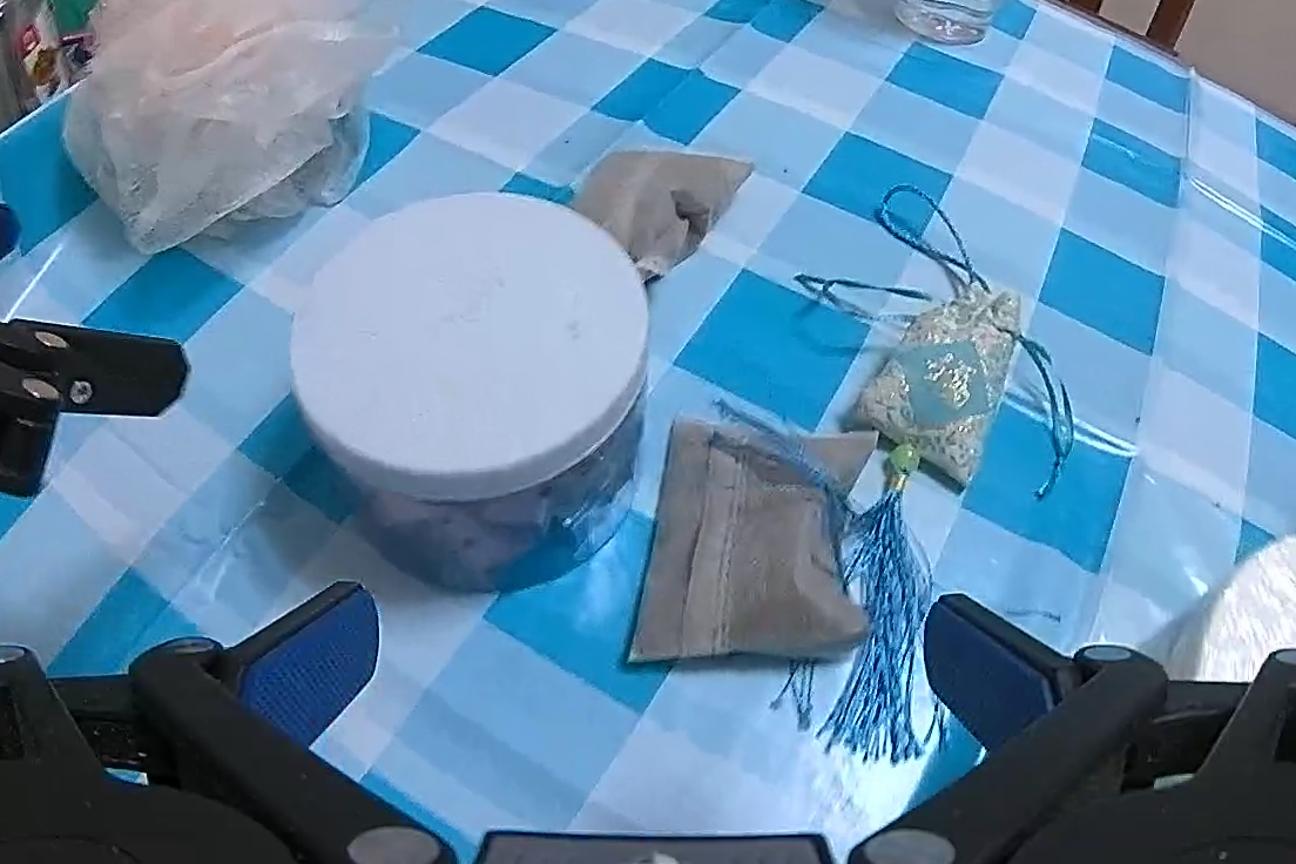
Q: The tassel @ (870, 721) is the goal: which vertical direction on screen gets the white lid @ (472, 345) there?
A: Down.
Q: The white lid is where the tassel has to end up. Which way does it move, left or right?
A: Left.
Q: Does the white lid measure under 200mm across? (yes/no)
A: Yes.
